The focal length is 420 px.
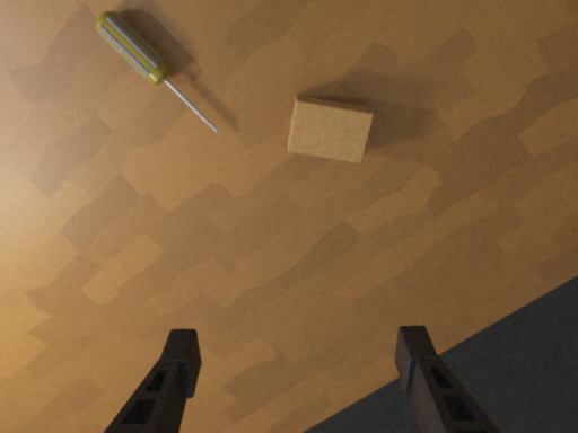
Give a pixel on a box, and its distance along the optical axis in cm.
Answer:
(329,129), 35.1 cm

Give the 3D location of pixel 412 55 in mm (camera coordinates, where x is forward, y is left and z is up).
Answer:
(357, -104, 135)

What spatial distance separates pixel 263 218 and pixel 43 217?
0.704 ft

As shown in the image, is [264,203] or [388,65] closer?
[388,65]

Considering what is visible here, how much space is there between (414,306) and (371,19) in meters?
0.293

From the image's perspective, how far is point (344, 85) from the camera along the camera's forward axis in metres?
0.367

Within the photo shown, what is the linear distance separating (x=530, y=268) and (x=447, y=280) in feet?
0.283

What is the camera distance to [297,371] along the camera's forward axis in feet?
1.647

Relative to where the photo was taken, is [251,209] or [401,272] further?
[401,272]

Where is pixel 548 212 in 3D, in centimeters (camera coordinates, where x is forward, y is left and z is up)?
(42.0, -25.6, 0.4)

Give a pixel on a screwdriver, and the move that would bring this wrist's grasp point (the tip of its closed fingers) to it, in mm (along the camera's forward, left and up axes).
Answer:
[139, 53], offset (180, 121, 176)

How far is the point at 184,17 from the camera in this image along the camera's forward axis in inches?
13.50

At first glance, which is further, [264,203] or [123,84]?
[264,203]

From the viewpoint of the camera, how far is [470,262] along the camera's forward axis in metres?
0.443

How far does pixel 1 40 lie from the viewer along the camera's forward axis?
348mm

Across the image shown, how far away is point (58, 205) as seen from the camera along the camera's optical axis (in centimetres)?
41.0

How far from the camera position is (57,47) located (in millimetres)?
351

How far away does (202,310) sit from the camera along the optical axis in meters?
0.463

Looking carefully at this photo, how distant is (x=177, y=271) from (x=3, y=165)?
0.615ft
